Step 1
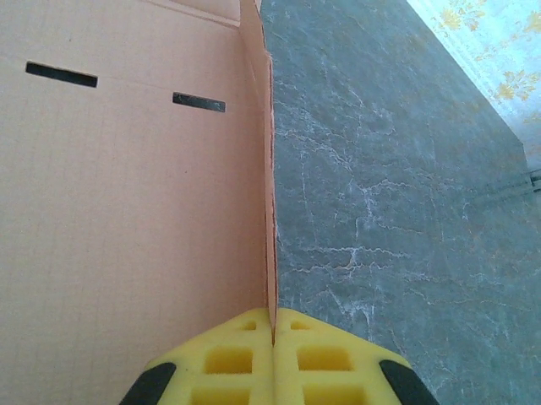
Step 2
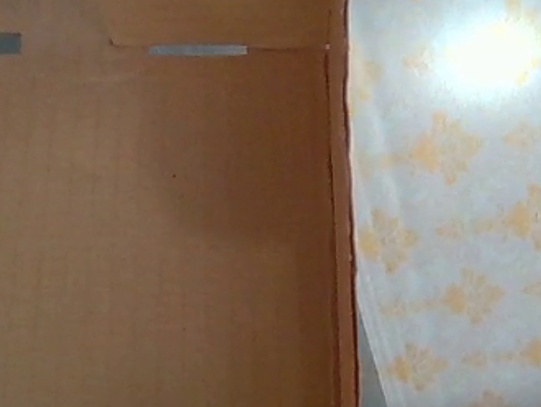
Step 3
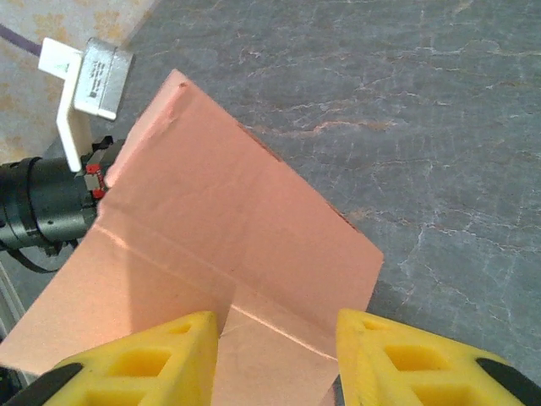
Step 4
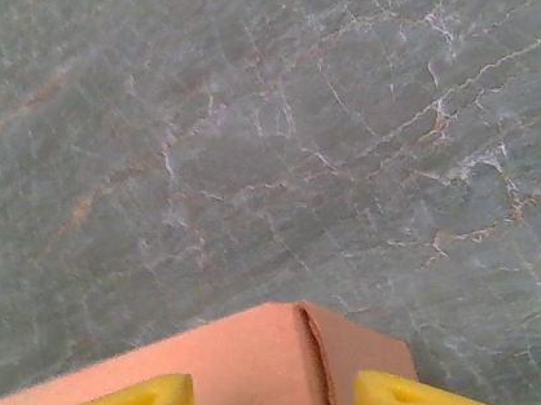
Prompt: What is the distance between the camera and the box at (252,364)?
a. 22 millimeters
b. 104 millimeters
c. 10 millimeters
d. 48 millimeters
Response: b

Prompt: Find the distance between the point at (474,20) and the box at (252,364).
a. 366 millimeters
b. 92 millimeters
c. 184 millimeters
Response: c

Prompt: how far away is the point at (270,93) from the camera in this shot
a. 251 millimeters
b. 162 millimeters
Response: a

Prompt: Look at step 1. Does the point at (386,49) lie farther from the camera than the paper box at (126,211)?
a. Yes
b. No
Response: a

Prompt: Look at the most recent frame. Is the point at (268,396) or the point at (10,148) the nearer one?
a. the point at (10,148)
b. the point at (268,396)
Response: b

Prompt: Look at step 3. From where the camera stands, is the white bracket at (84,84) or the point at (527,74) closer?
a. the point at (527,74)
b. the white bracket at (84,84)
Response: b

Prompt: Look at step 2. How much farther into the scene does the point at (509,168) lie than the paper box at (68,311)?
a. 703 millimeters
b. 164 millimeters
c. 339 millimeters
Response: c

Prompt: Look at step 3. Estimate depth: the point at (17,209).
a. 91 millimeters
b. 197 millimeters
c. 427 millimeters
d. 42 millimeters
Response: b

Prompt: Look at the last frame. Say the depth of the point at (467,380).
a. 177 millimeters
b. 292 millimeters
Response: a

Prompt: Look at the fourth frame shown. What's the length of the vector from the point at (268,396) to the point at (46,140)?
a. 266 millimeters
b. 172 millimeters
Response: a

